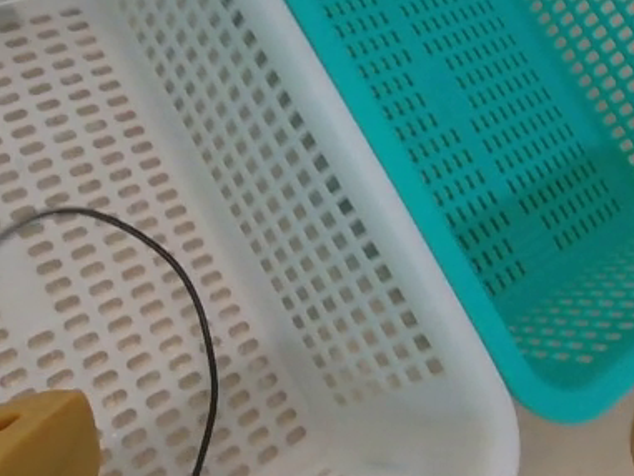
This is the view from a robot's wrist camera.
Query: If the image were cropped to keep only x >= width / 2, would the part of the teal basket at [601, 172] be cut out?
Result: No
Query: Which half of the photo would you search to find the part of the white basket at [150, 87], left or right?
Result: Left
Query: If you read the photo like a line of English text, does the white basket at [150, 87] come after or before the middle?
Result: Before
